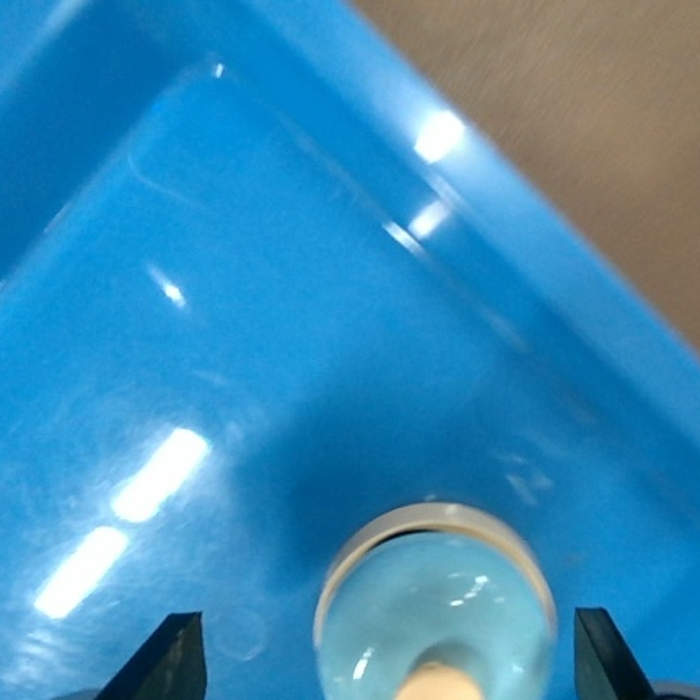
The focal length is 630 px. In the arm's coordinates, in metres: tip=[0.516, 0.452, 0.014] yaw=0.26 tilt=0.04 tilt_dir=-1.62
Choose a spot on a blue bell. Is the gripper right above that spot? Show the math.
Blue bell: pixel (435, 640)
Where the gripper would land: (388, 622)
Gap right in the picture ≈ 0.012 m
Gap up in the picture ≈ 0.004 m
Picture right, in the arm's axes = (cos(yaw), sin(yaw)) = (cos(0.26), sin(0.26)) = (0.966, 0.257)
Picture up, in the arm's axes = (-sin(yaw), cos(yaw)) = (-0.257, 0.966)
Move = gap right × picture right + gap up × picture up = 0.012 × (0.966, 0.257) + 0.004 × (-0.257, 0.966) = (0.011, 0.007) m
Target = tip + move = (0.516, 0.452) + (0.011, 0.007) = (0.527, 0.459) m
Length of the move = √(0.011² + 0.007²) = 0.013 m
Lined up (within 0.02 m)? 0.013 < 0.02, so yes
